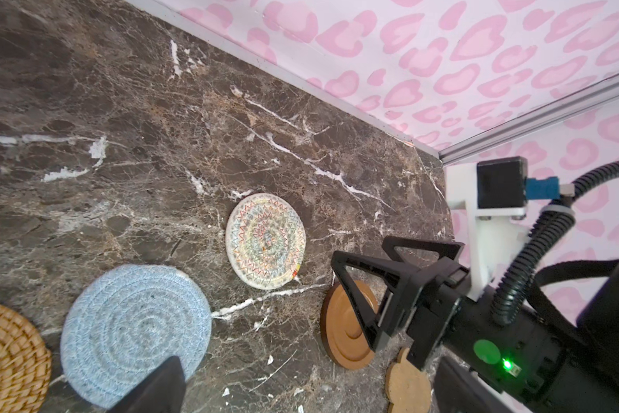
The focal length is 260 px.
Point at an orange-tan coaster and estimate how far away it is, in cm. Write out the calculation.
Position in the image: (346, 346)
Edge pixels: (325, 298), (358, 369)
Span in the image = √((358 - 325)² + (369 - 298)²) = 78 px
Real span ≈ 9.9 cm
Distance = focal length · real span / span in the image = 260 · 9.9 / 78 = 33.0 cm
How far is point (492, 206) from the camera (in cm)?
17.4
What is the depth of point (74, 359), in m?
0.189
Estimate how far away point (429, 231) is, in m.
0.561
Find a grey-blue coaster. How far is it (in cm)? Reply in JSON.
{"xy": [138, 318], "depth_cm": 21.7}
